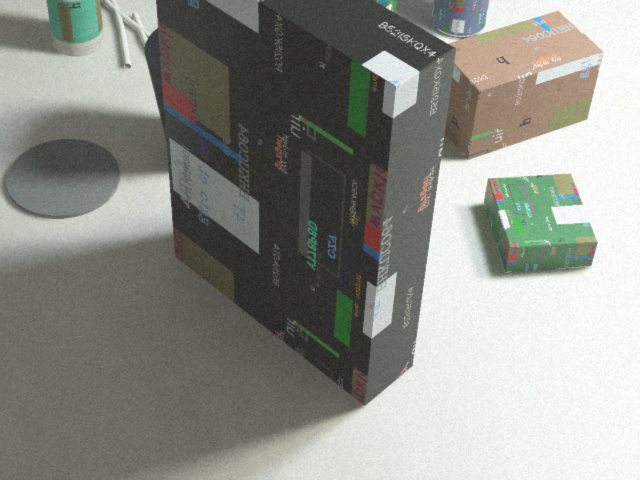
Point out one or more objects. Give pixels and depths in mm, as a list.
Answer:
- box [539,222]: 993 mm

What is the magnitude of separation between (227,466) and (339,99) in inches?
11.02

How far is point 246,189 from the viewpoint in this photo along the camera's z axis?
0.860m

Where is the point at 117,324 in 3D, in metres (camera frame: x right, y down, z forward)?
(-0.153, 0.064, 0.944)

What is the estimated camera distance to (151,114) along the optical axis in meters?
1.114

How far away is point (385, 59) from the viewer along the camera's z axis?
705 mm

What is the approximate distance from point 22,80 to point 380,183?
0.514 metres

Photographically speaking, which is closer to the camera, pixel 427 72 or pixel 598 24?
pixel 427 72

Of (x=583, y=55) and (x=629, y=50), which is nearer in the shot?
(x=583, y=55)

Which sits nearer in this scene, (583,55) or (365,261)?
(365,261)

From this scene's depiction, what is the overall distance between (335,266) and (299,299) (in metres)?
0.067

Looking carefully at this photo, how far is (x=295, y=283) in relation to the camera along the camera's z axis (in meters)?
0.878

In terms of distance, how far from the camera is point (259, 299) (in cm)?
92.9

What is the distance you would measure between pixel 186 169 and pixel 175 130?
0.033 metres

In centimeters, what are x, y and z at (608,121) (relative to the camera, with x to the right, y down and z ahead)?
(26.0, -10.7, 112.8)

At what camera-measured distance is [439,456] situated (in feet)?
2.855

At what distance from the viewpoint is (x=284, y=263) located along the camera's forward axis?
87.5cm

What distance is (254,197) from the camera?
858mm
